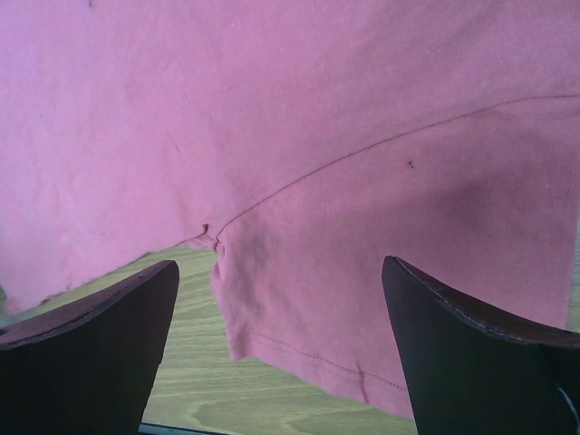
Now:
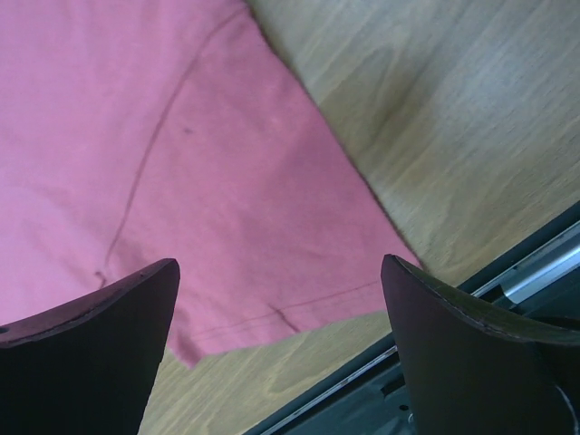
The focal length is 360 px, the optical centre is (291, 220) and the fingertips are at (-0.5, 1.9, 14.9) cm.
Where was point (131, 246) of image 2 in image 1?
[260, 224]
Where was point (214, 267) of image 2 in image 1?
[327, 295]
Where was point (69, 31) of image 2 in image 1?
out of view
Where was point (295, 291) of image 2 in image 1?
[396, 370]
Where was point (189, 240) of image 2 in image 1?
[322, 256]
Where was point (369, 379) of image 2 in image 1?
out of view
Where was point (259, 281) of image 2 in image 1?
[364, 336]
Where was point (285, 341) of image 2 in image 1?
[344, 398]
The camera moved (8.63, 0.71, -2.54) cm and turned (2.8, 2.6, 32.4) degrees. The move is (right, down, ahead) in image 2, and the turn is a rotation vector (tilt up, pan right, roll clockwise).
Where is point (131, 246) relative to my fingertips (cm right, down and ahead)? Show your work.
In image 1: (260, 224)
Lens distortion: small
With the camera's turn undone = (260, 224) rotated by (-2.8, -2.6, -32.4) degrees = (256, 261)
Disparity in x = 256 − 131 = 125 px
Pixels from centre = 256 − 291 = -35 px
Depth = (focal length × move right − pixels from centre × move ahead) / disparity = (360 × 8.63 − (-35) × (-2.54)) / 125 = (3106.8 − 88.9) / 125 = 3017.9 / 125 = 24.1 cm
Right of the camera = (x − centre x) × depth / focal length = (131 − 291) × 24.1 / 360 = -10.7 cm
Down from the camera = (y − centre y) × depth / focal length = (246 − 220) × 24.1 / 360 = 1.7 cm
From the fingertips = (right, down, depth) − fingertips = (-10.7, 1.7, 24.1) − (-0.5, 1.9, 14.9) = (-10.2, -0.2, 9.2) cm
Between the fingers? no
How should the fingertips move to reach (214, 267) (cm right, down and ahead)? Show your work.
In image 1: (327, 295)
Lens distortion: small
With the camera's turn undone = (327, 295) rotated by (-2.8, -2.6, -32.4) degrees = (351, 285)
Disparity in x = 351 − 214 = 137 px
Pixels from centre = 351 − 291 = 60 px
Depth = (focal length × move right − pixels from centre × move ahead) / disparity = (360 × 8.63 − 60 × (-2.54)) / 137 = (3106.8 − (-152.4)) / 137 = 3259.2 / 137 = 23.8 cm
Right of the camera = (x − centre x) × depth / focal length = (214 − 291) × 23.8 / 360 = -5.1 cm
Down from the camera = (y − centre y) × depth / focal length = (267 − 220) × 23.8 / 360 = 3.1 cm
From the fingertips = (right, down, depth) − fingertips = (-5.1, 3.1, 23.8) − (-0.5, 1.9, 14.9) = (-4.6, 1.2, 8.9) cm
Between the fingers? no
